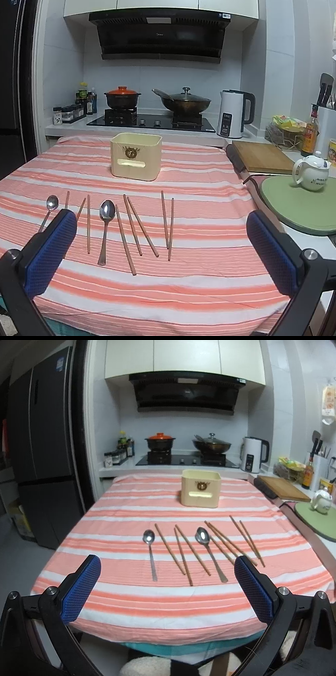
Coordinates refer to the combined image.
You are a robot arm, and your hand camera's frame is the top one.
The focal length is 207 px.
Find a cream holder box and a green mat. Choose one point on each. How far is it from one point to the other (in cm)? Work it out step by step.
Cream holder box: at (135, 160), depth ≈ 66.6 cm
Green mat: at (320, 210), depth ≈ 37.9 cm
Gap in the image plane ≈ 48.7 cm
Depth gap = 66.6 - 37.9 = 28.7 cm
Straight-line distance = √(gap in the image plane² + depth gap²) = √(48.7² + 28.7²) = 56.5 cm
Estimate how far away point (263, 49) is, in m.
0.979
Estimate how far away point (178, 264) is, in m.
0.352
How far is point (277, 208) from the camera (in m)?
0.407
